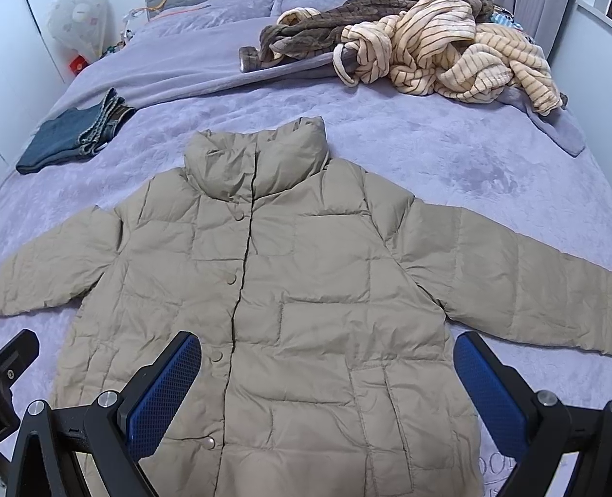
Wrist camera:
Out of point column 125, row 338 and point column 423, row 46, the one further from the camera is point column 423, row 46.
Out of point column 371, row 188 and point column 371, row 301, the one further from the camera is point column 371, row 188.
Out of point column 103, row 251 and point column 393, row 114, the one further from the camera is point column 393, row 114.
